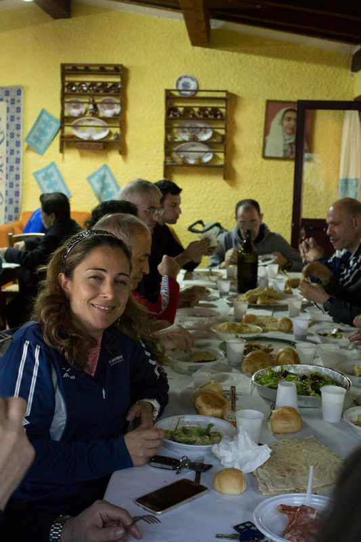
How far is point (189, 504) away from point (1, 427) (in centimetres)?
50

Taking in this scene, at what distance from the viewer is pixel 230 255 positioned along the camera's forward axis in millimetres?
4242

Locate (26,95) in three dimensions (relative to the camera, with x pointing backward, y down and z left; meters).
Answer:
(-6.26, -2.37, 2.08)

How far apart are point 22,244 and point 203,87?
3.26 metres

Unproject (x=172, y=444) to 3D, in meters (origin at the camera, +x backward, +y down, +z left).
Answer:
(-1.17, 0.44, 0.02)

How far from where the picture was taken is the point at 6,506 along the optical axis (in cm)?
103

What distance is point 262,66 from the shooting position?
232 inches

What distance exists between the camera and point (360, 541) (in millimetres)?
359

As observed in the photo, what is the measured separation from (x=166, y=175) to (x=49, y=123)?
1743 mm

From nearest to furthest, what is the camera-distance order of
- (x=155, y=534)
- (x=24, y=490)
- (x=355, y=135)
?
(x=155, y=534), (x=24, y=490), (x=355, y=135)

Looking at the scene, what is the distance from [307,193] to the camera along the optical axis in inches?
216

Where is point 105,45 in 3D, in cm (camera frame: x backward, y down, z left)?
(-601, -292, 98)

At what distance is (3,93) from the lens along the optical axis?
6281 mm

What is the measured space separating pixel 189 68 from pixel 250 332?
4.71 meters

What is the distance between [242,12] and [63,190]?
313 cm

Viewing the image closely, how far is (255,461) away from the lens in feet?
3.46

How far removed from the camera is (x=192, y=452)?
116cm

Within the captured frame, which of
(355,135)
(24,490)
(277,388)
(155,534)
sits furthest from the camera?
(355,135)

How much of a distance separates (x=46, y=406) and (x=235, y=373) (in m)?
0.81

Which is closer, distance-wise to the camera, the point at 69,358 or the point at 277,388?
the point at 69,358

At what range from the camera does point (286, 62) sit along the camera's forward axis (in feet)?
19.3

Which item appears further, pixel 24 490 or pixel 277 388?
pixel 277 388

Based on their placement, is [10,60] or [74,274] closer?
[74,274]
